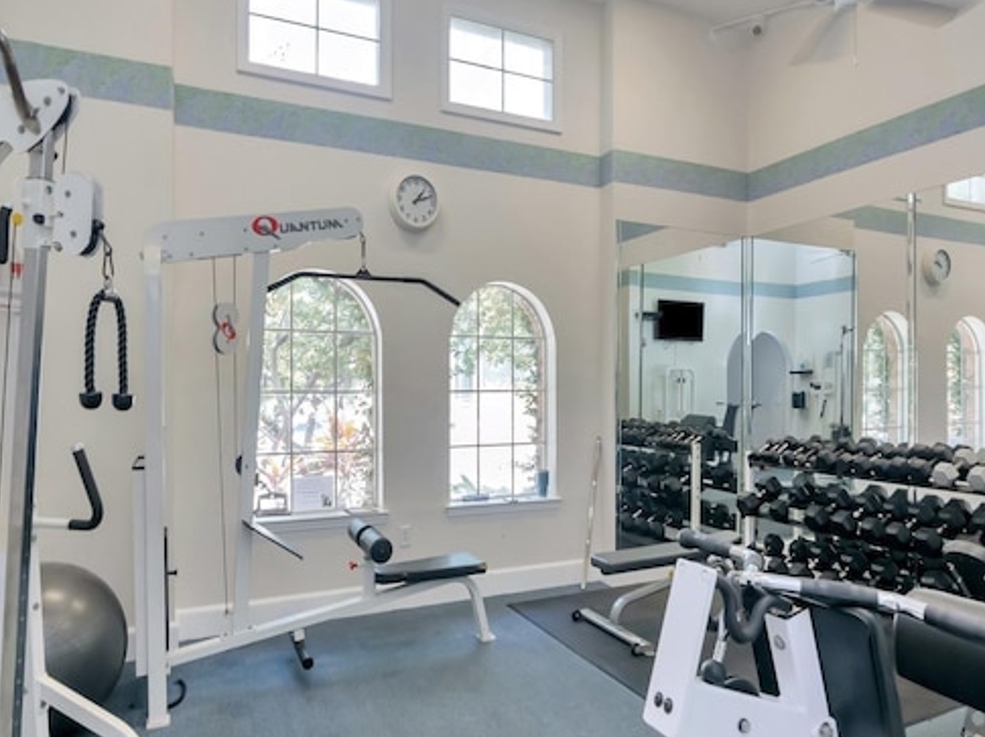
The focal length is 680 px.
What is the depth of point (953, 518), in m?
3.135
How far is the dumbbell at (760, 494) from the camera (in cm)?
385.7
